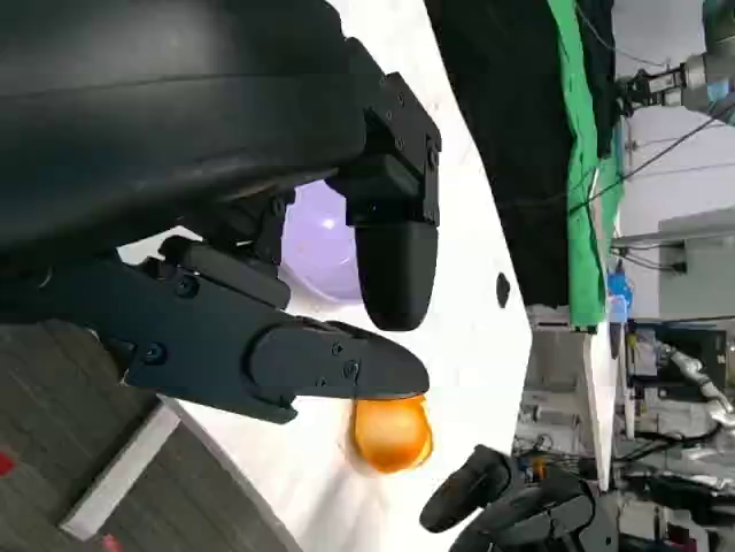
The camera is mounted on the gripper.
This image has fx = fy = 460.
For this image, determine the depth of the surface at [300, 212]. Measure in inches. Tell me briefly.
The surface at [300, 212] has a depth from the camera of 12.9 in.
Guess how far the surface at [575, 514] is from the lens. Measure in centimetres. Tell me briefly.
In this image, the depth of the surface at [575, 514] is roughly 22.5 cm.
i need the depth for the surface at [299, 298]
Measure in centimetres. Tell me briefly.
The distance between the lens and the surface at [299, 298] is 32.1 cm.
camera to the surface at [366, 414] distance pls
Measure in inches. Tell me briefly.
In this image, the depth of the surface at [366, 414] is roughly 14.4 in.
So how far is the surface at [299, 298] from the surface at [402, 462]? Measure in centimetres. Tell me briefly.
Taking depth into account, the surface at [299, 298] and the surface at [402, 462] are 15.7 cm apart.
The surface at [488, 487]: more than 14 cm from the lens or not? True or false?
true
